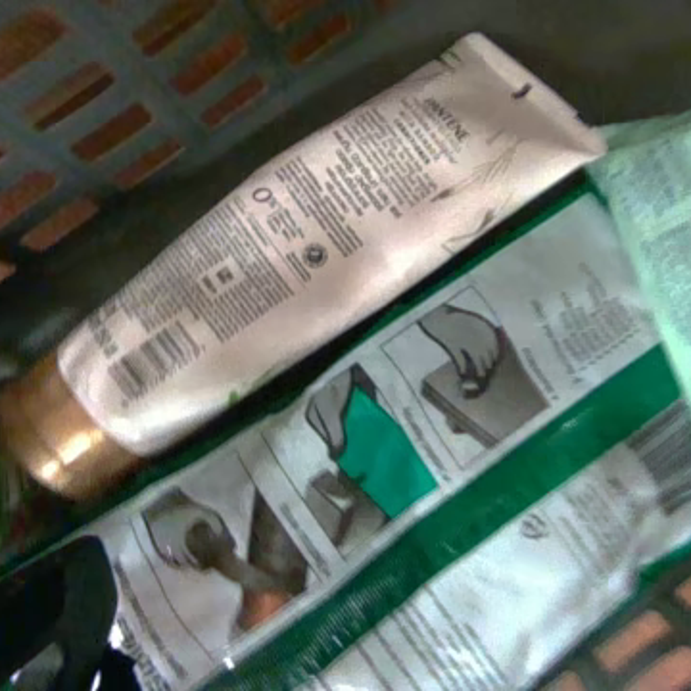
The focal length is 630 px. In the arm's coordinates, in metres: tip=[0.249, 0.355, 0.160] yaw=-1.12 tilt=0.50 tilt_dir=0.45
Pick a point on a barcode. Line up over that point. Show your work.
Barcode: pixel (169, 348)
Where the gripper would land: (423, 456)
Gap right in the image ≈ -0.080 m
Gap up in the image ≈ 0.037 m
Image right, in the arm's axes = (cos(yaw), sin(yaw)) = (cos(-1.12), sin(-1.12)) = (0.436, -0.900)
Image up, in the arm's axes = (-sin(yaw), cos(yaw)) = (0.900, 0.436)
Move = gap right · image right + gap up · image up = -0.080 · (0.436, -0.900) + 0.037 · (0.900, 0.436) = (-0.002, 0.088) m
Target = tip + move = (0.249, 0.355) + (-0.002, 0.088) = (0.247, 0.443) m
Length of the move = √((-0.002)² + 0.088²) = 0.088 m
Lined up to begin with (within 0.02 m)? 0.088 ≥ 0.02, so no
